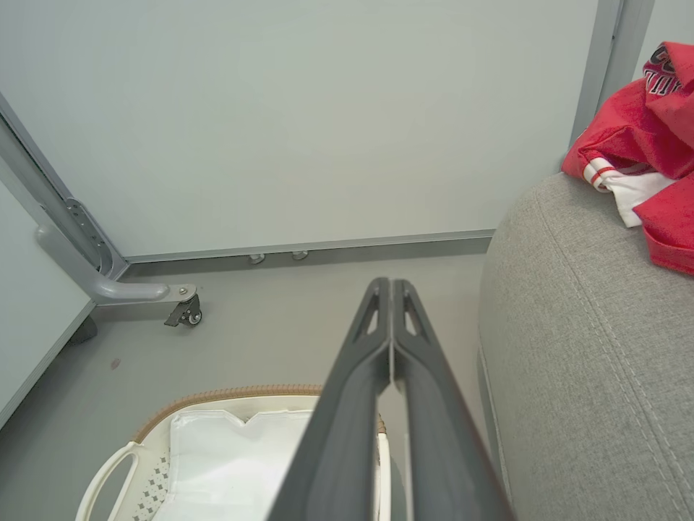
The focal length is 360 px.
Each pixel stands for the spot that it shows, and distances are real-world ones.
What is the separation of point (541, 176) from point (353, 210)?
35.9cm

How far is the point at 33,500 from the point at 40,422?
150 millimetres

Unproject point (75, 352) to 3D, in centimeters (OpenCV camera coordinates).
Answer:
(-56.2, 19.2, 76.8)

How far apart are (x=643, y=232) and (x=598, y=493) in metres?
0.182

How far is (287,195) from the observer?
2.319 ft

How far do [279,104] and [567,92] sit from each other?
18.19 inches

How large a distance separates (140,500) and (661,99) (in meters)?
0.627

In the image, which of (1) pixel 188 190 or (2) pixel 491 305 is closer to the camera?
(2) pixel 491 305

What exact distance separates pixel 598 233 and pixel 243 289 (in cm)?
71.0

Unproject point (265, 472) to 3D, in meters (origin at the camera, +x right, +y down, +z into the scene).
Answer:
(-0.102, 0.266, 0.451)

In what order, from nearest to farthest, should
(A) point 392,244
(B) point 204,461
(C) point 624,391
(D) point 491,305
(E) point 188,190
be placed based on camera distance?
(C) point 624,391, (D) point 491,305, (B) point 204,461, (E) point 188,190, (A) point 392,244

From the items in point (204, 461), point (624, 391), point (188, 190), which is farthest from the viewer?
point (188, 190)

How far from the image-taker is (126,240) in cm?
82.3

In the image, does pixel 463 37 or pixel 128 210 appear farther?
pixel 128 210

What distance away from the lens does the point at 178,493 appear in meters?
0.440

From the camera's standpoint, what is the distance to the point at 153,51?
0.557 metres

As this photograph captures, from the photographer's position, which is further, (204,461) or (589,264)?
(204,461)

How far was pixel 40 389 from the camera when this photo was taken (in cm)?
70.9

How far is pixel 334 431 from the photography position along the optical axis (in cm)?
6.1

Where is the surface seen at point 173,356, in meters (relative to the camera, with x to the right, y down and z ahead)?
(-0.332, 0.185, 0.709)

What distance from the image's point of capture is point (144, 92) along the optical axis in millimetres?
601

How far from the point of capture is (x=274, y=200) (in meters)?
0.717

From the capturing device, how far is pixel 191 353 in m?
0.706
